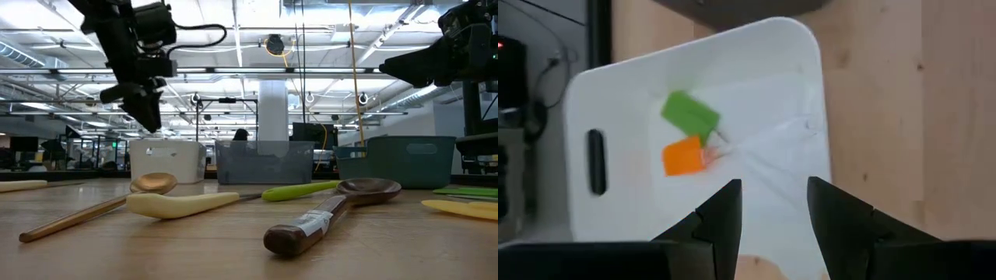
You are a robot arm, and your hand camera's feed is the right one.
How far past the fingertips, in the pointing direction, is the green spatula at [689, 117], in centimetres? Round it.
15 centimetres
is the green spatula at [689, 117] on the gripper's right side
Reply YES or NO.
NO
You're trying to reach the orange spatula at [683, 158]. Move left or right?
Left
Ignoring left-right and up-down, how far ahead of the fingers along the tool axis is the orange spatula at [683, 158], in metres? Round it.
0.13 metres
